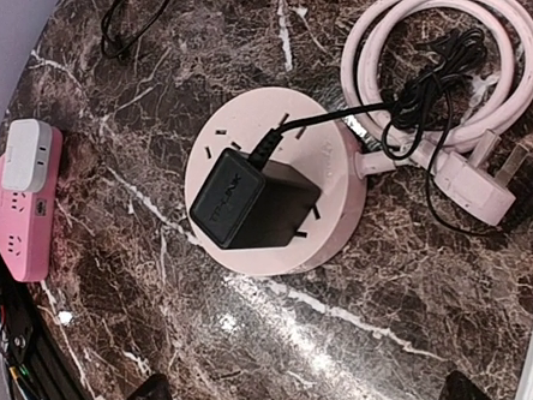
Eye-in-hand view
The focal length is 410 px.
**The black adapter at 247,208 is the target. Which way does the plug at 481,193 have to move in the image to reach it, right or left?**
left

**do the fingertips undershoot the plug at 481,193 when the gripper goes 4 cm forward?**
yes

